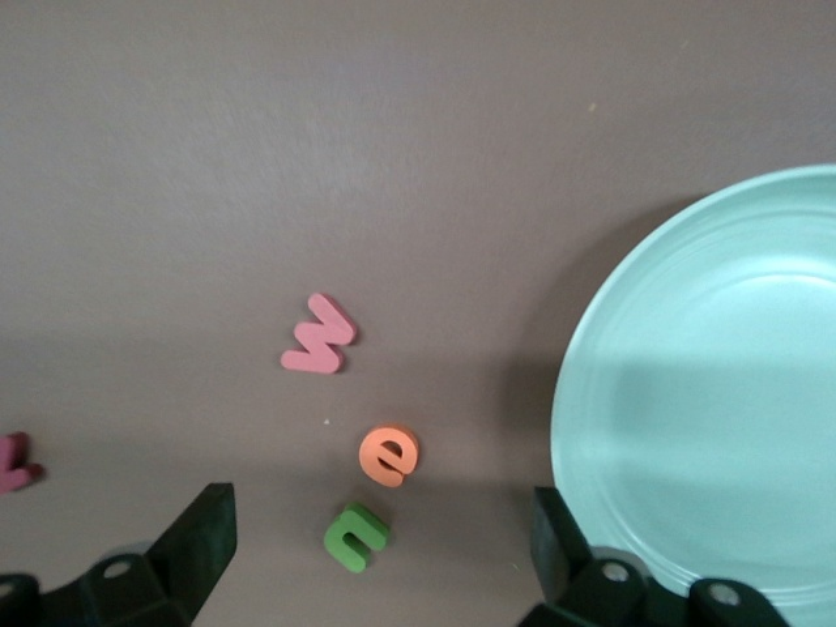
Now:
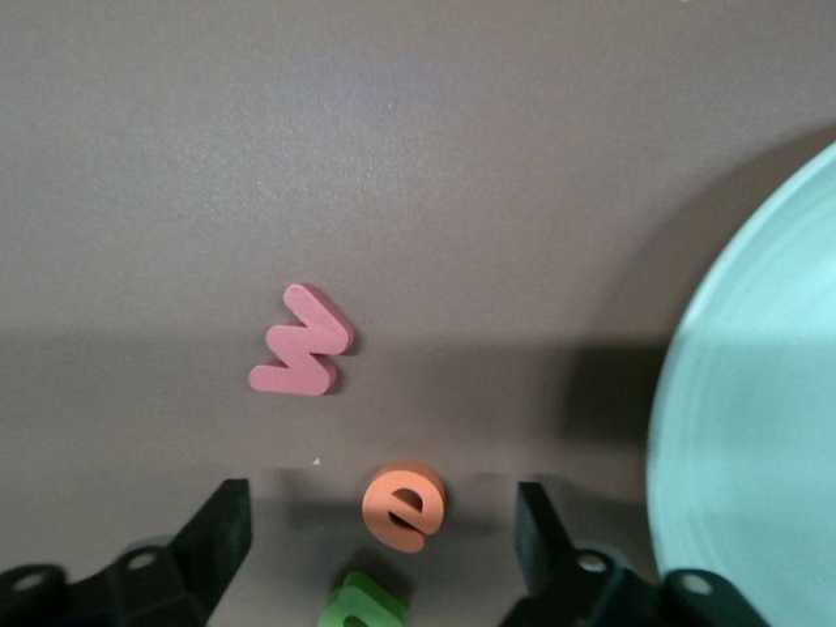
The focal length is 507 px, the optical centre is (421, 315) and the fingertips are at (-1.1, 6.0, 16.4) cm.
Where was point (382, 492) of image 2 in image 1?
[373, 443]
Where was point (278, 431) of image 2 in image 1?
[300, 399]
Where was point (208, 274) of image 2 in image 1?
[251, 283]
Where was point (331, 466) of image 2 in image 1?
[337, 425]
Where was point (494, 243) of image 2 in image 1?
[458, 269]
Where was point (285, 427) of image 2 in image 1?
[304, 396]
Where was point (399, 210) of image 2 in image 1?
[391, 242]
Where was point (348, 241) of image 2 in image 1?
[354, 262]
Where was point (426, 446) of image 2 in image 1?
[406, 411]
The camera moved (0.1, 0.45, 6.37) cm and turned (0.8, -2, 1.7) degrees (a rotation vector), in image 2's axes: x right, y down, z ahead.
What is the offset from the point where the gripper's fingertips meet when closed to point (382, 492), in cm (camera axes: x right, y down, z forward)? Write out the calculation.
Same point in image 1: (373, 443)
Lens distortion: small
Without the rotation = (373, 443) rotated by (-0.8, 2, -1.7) degrees = (395, 451)
Shift in y = 451 − 492 = -41 px
Pixels from centre = 451 − 315 = 136 px
Depth = (focal length × move down − pixels from centre × move ahead) ÷ shift = (507 × 0.45 − 136 × 6.37) ÷ (-41) = (228.15 − 866.32) ÷ (-41) = -638.17 ÷ (-41) = 15.6 cm
Right of the camera = (x − centre x) × depth ÷ focal length = (382 − 421) × 15.6 ÷ 507 = -1.2 cm
Down from the camera = (y − centre y) × depth ÷ focal length = (492 − 315) × 15.6 ÷ 507 = 5.4 cm
From the fingertips = (right, down, depth) − fingertips = (-1.2, 5.4, 15.6) − (-1.1, 6.0, 16.4) = (-0.1, -0.6, -0.8) cm
Would closing now pinch that exact spot? yes
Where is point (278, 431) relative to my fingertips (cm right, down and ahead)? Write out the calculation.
Same point in image 1: (300, 399)
Lens distortion: small
Without the rotation = (300, 399) rotated by (-0.8, 2, -1.7) degrees = (321, 409)
Shift in x = 321 − 278 = 43 px
Pixels from centre = 321 − 421 = -100 px
Depth = (focal length × move right − pixels from centre × move ahead) ÷ shift = (507 × 0.1 − (-100) × 6.37) ÷ 43 = (50.7 − (-637)) ÷ 43 = 687.7 ÷ 43 = 16.0 cm
Right of the camera = (x − centre x) × depth ÷ focal length = (278 − 421) × 16.0 ÷ 507 = -4.5 cm
Down from the camera = (y − centre y) × depth ÷ focal length = (431 − 315) × 16.0 ÷ 507 = 3.7 cm
From the fingertips = (right, down, depth) − fingertips = (-4.5, 3.7, 16.0) − (-1.1, 6.0, 16.4) = (-3.4, -2.3, -0.4) cm
Would closing now pinch that exact spot? no
